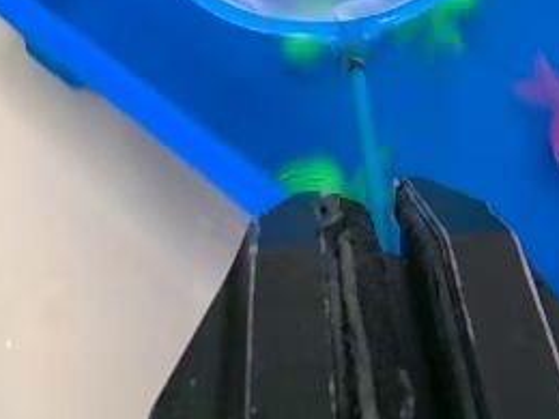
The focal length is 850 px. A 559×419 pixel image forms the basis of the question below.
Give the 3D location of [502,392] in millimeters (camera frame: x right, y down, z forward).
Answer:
(16, 13, 60)

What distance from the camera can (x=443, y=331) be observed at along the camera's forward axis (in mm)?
66

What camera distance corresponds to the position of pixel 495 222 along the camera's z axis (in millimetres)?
74

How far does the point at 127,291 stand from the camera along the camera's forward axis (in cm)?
29.6

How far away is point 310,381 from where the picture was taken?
62 millimetres

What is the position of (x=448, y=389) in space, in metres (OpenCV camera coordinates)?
(0.013, 0.014, 0.063)

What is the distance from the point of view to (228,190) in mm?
196

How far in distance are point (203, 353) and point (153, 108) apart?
155mm

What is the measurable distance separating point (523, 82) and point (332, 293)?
7.82 inches

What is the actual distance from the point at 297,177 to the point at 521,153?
7.0 cm

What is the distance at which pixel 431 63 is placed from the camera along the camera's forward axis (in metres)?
0.26

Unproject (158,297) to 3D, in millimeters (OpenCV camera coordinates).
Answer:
(-41, 29, 290)

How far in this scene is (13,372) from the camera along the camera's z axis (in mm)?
302

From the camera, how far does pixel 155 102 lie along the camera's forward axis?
21.7 cm

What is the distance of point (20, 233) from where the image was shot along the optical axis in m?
0.32

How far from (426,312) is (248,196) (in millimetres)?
126
